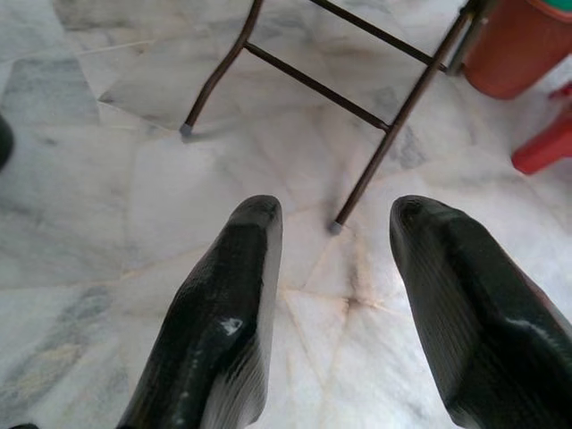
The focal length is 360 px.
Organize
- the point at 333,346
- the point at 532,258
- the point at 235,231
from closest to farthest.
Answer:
the point at 235,231
the point at 333,346
the point at 532,258

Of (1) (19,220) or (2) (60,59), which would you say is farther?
(2) (60,59)

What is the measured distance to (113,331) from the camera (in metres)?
0.68

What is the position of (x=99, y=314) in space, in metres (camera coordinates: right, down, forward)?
(-0.348, 0.208, 0.694)

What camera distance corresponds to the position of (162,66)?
95.1 centimetres

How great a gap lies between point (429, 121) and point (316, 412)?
0.74m

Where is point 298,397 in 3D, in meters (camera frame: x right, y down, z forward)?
(0.032, 0.349, 0.655)

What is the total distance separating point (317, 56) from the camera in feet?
3.29

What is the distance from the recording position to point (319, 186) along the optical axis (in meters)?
0.84

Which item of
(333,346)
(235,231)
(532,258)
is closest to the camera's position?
(235,231)

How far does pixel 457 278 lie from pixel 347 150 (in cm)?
84.6

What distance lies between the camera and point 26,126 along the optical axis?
2.813 feet

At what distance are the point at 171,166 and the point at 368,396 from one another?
0.64m

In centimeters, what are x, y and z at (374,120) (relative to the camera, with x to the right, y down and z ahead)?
(18.9, -17.5, 73.0)

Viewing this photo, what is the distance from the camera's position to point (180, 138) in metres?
0.87

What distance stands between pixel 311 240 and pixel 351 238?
0.09 meters

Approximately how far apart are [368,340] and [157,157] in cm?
61.4

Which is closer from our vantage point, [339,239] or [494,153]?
[339,239]

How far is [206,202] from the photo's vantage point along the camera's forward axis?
2.657 ft

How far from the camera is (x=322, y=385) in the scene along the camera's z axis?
667 millimetres

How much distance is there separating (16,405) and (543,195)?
1193 mm

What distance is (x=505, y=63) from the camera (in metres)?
0.91

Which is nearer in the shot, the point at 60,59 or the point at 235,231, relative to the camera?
the point at 235,231
